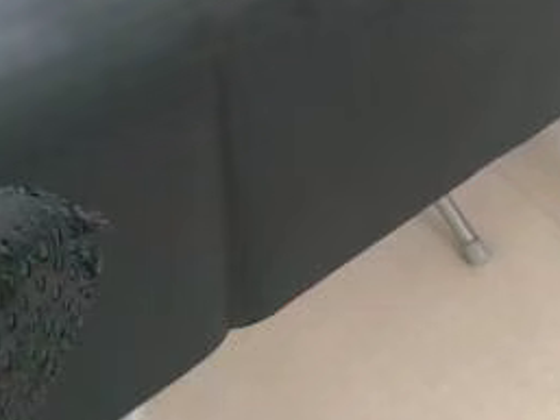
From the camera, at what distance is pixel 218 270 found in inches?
10.10

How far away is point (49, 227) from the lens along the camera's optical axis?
0.088 metres

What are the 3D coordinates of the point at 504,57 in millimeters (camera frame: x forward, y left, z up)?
(287, -73, 50)

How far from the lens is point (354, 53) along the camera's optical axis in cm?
23.7

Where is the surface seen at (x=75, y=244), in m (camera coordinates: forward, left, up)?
(0.094, 0.021, -0.004)

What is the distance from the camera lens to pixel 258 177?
242 mm

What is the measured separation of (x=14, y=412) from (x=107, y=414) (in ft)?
0.617

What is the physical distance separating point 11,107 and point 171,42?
0.127ft

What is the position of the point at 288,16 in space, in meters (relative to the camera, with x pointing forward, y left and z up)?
(0.213, -0.002, 0.047)

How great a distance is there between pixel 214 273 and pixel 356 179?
0.053 m

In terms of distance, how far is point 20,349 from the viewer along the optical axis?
0.080 metres

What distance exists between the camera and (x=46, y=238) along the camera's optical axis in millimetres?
87

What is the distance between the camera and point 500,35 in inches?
10.93

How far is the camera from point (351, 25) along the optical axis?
0.751ft

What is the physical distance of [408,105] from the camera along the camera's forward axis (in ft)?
0.879

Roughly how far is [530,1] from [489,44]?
20 millimetres
